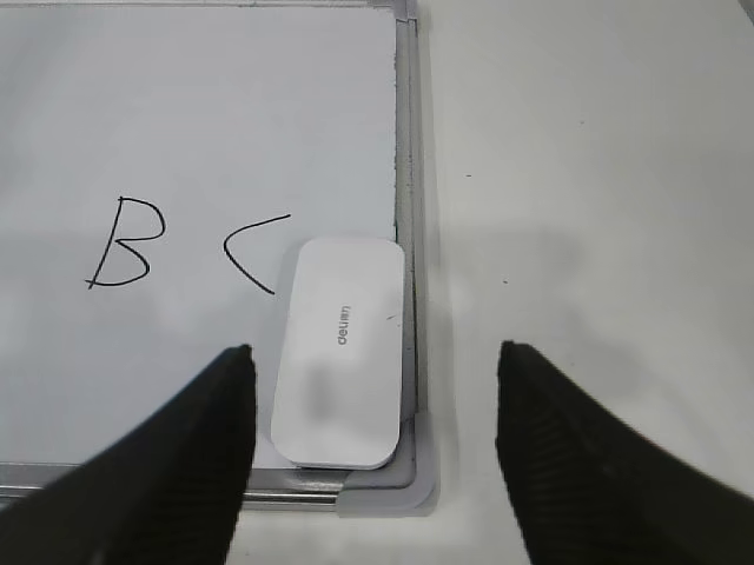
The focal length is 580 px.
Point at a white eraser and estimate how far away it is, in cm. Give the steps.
Location: (343, 351)
Opposite edges: (280, 348), (401, 356)
Size in the image = √((401 − 280)² + (356 − 348)²) = 121 px
Physical size ≈ 6.2 cm
Distance = focal length × physical size ÷ size in the image = 580 × 6.2 ÷ 121 = 29.7 cm
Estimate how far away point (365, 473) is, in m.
0.285
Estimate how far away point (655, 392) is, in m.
0.324
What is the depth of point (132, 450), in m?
0.080
